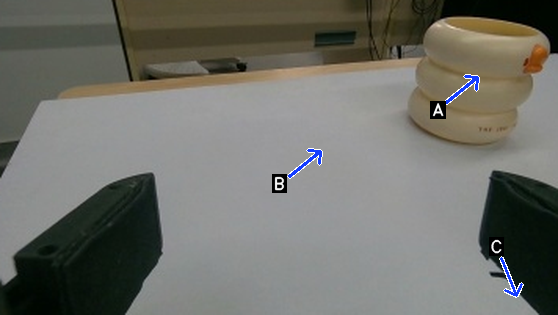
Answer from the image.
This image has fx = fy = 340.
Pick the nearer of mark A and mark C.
mark C
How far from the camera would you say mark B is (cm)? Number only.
30.5
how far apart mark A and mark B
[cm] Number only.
14.8
